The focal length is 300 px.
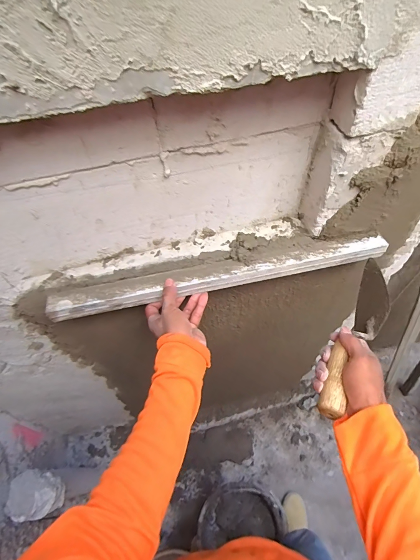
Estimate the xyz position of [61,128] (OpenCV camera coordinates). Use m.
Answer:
(-0.166, -0.170, 0.339)

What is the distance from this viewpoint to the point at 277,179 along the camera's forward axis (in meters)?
0.506

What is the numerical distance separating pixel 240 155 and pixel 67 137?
232 mm

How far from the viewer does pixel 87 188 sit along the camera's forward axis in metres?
0.417

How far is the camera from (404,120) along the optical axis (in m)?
0.398

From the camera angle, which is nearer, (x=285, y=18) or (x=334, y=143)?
(x=285, y=18)

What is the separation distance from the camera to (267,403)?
4.502 feet

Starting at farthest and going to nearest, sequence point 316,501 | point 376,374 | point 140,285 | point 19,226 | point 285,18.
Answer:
point 316,501 → point 140,285 → point 19,226 → point 376,374 → point 285,18

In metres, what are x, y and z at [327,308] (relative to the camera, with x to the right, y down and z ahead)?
(0.308, 0.075, 0.791)

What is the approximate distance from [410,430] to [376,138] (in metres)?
1.454

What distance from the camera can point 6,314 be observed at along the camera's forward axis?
1.824ft

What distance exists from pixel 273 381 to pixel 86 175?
114.4 cm

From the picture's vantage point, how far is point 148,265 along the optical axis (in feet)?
1.739

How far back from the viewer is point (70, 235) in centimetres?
47.6

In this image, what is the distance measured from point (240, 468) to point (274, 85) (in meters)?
1.378

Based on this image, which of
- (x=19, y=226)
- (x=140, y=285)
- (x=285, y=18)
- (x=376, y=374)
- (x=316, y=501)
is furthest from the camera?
(x=316, y=501)

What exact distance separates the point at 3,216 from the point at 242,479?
1317 mm

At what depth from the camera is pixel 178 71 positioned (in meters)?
0.297

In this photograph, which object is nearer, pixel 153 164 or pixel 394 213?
pixel 153 164

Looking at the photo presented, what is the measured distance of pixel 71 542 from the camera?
1.103 ft

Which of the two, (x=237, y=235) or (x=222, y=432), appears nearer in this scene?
(x=237, y=235)

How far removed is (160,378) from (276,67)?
0.394 m

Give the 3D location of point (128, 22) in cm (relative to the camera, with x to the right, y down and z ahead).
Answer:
(-7.0, -22.1, 26.0)
